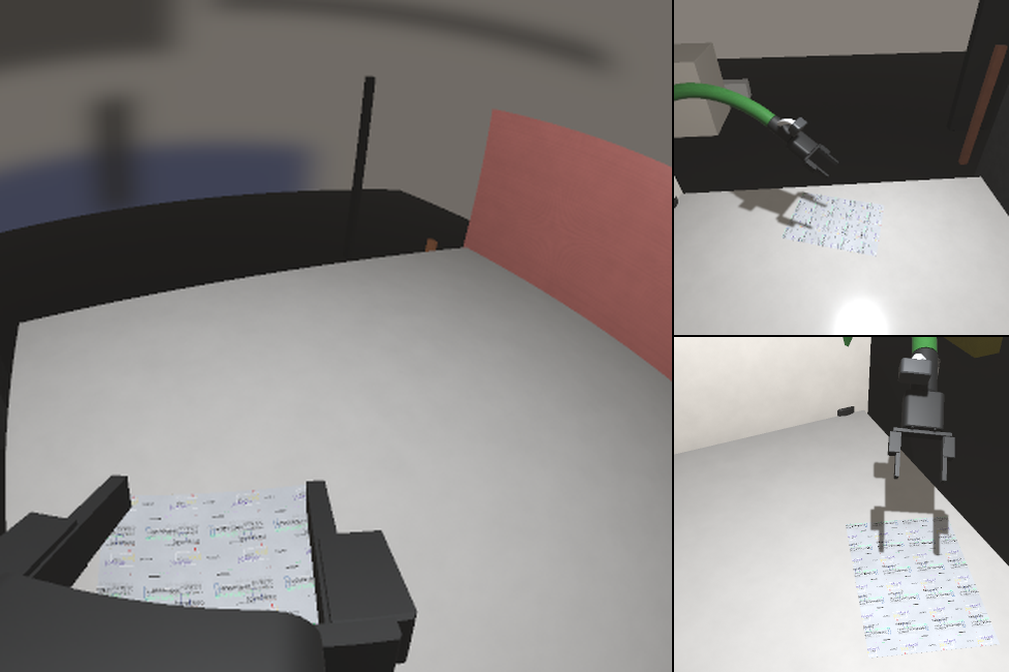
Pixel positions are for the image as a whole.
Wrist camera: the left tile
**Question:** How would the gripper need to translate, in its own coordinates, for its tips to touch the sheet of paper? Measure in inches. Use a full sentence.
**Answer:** Measured from the fingertips in the gripper frame, the sheet of paper lies 1.6 inches to the left, 5.9 inches down and 7.2 inches forward.

